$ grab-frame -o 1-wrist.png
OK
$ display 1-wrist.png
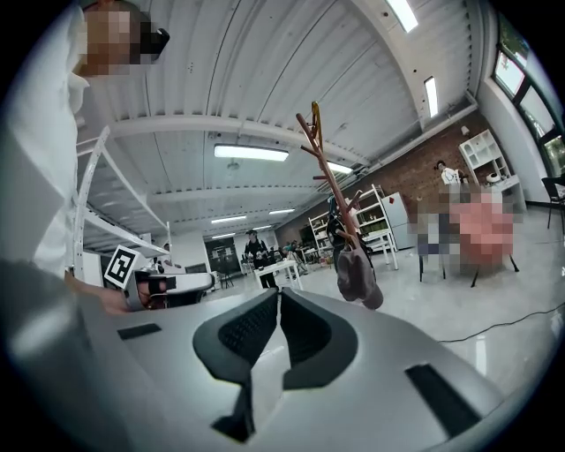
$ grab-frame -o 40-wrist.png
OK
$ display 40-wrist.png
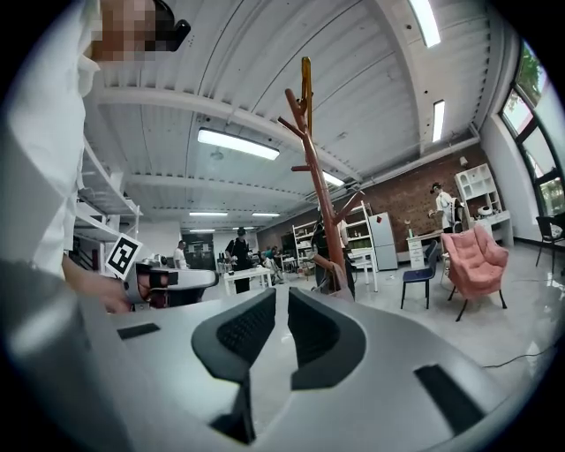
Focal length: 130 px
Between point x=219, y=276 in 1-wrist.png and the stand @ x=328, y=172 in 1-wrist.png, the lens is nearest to the stand @ x=328, y=172 in 1-wrist.png.
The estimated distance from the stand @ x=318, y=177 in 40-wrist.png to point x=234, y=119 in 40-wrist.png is 172 centimetres.
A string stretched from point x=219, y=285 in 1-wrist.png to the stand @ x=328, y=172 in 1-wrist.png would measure 612 centimetres.
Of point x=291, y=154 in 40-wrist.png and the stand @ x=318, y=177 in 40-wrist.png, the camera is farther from point x=291, y=154 in 40-wrist.png.
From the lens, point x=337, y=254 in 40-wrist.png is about 30 centimetres away.
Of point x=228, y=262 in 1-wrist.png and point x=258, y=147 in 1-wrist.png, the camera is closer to point x=258, y=147 in 1-wrist.png.
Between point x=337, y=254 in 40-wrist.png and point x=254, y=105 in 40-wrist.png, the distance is 203 centimetres.
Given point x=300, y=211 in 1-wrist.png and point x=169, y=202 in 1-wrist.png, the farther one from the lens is point x=300, y=211 in 1-wrist.png.
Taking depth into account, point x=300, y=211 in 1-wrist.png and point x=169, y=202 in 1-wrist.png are 445 centimetres apart.
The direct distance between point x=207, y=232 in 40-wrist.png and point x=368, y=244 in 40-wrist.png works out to 556 centimetres.
